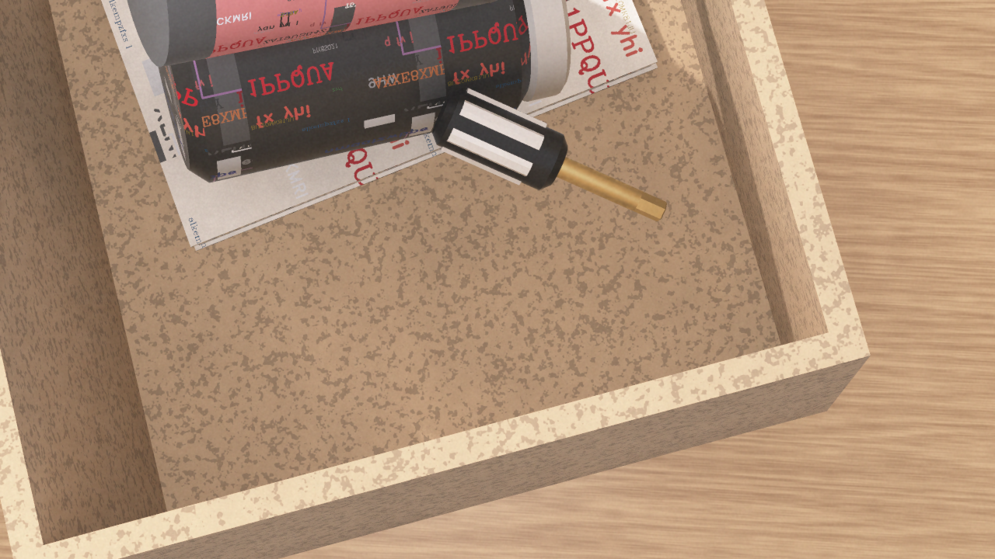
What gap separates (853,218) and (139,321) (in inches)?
10.88

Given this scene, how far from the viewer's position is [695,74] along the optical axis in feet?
2.56

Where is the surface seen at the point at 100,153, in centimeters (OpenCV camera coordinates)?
(-15.6, -5.0, 79.6)

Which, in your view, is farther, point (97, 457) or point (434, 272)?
point (434, 272)

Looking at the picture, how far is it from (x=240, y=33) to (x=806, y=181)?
0.589 ft

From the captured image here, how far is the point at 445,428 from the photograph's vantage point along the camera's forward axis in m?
0.77

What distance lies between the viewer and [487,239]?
30.59 inches

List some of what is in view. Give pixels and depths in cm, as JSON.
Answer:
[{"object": "screwdriver", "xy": [525, 151], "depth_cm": 69.7}]

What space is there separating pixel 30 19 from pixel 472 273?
0.634 ft

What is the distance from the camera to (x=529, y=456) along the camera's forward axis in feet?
2.04

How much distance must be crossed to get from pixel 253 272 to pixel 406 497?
16.4 cm

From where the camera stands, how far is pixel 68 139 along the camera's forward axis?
2.549ft

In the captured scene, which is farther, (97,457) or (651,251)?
(651,251)

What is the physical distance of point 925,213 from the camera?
76.7cm

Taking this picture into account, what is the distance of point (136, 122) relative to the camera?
2.613 feet

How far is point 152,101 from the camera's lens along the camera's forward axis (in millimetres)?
787

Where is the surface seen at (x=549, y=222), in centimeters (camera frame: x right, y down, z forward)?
(2.0, -2.2, 77.6)
